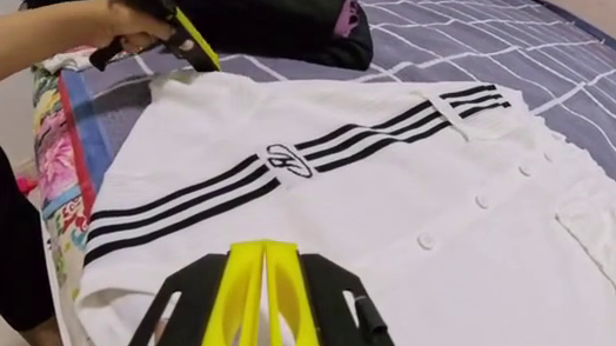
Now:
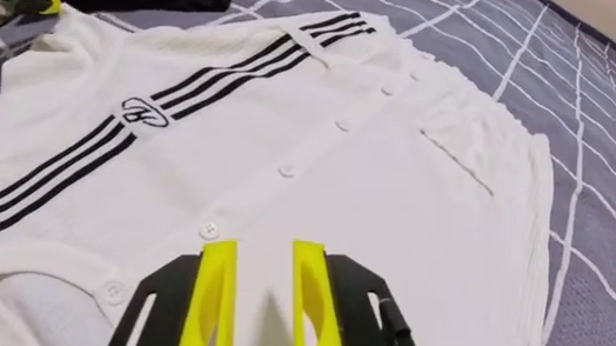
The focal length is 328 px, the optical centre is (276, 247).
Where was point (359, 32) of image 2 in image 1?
[495, 105]
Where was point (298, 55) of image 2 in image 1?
[437, 123]
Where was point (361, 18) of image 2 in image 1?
[497, 90]
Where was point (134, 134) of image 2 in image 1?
[278, 180]
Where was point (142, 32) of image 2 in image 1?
[288, 81]
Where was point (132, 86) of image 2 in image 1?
[276, 132]
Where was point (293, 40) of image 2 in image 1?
[433, 107]
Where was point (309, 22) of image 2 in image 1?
[448, 91]
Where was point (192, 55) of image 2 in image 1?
[335, 110]
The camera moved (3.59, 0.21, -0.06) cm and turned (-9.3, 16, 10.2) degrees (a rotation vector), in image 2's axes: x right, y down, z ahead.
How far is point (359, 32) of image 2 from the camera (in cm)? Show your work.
Same point in image 1: (495, 105)
Lens distortion: too large to triangulate
Estimated depth ≈ 41.0 cm
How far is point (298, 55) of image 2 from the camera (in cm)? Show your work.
Same point in image 1: (437, 123)
Lens distortion: too large to triangulate
Estimated depth ≈ 36.8 cm
